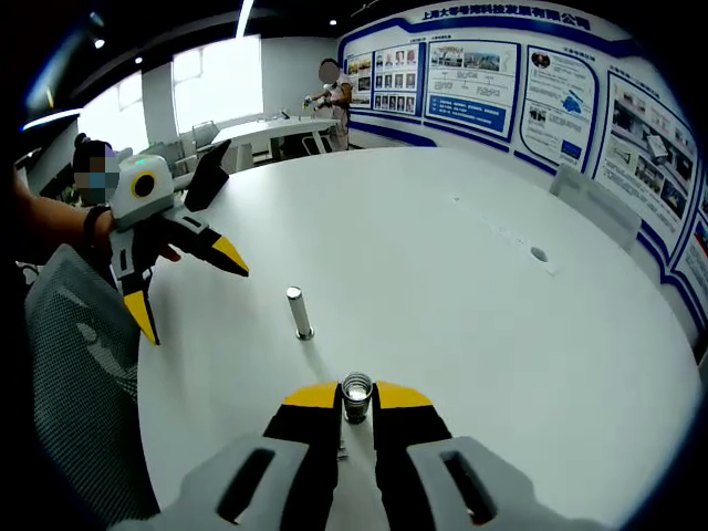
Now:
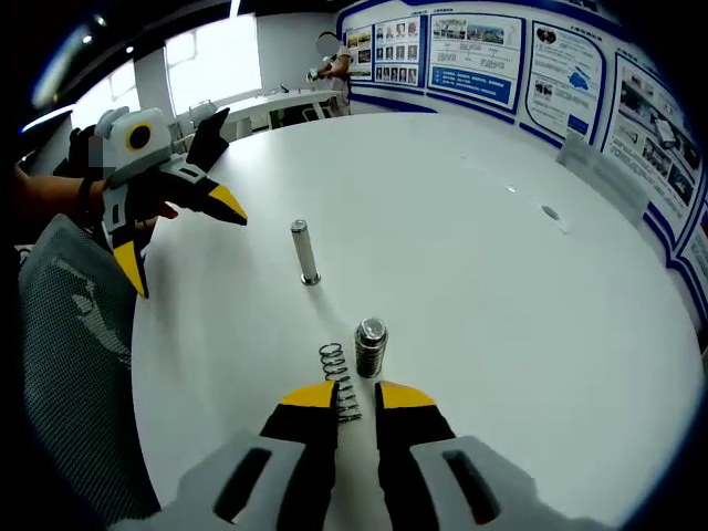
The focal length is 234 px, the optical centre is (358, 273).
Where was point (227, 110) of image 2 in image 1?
[227, 142]
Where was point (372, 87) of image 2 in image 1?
[370, 116]
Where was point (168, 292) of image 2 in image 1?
[172, 332]
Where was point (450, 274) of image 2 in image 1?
[434, 328]
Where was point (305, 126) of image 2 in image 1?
[304, 162]
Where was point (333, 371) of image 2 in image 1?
hidden
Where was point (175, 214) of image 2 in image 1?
[178, 257]
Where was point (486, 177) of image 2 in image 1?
[476, 220]
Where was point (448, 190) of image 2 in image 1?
[438, 238]
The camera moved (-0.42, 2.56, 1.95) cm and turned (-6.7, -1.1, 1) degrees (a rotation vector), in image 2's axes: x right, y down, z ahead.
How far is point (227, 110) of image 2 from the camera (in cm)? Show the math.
Same point in image 1: (227, 142)
Lens distortion: too large to triangulate
Estimated depth ≈ 43.8 cm
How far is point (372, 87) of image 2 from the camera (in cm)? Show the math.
Same point in image 1: (370, 116)
Lens distortion: too large to triangulate
Estimated depth ≈ 282.4 cm
